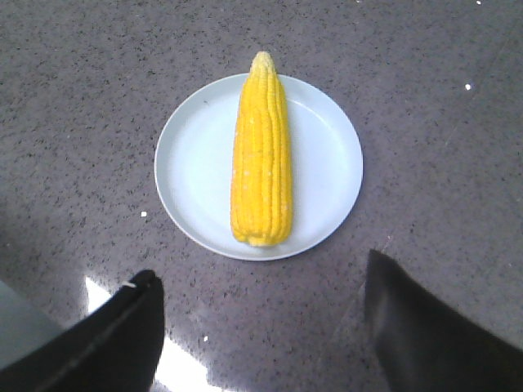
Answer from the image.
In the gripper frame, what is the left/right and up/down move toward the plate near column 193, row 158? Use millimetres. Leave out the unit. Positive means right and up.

-66, -36

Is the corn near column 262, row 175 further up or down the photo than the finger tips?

up

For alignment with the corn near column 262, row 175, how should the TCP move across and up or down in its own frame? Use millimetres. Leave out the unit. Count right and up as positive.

-2, -34

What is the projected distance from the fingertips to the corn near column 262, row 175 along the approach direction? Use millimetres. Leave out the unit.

205

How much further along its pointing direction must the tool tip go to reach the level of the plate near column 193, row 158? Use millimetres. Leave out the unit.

262

